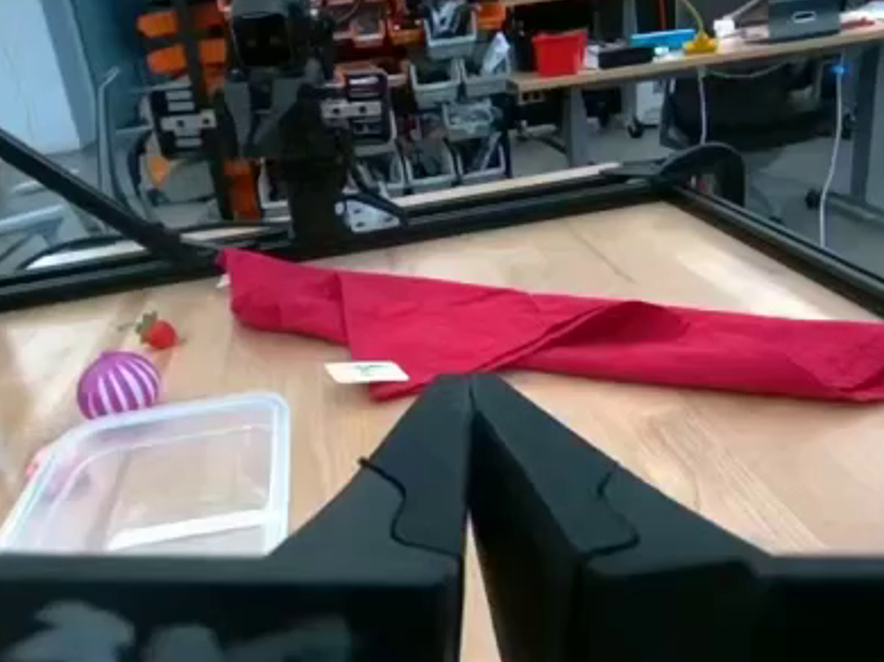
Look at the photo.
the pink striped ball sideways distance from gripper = Left: 18.6 cm
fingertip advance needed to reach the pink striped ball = 31.8 cm
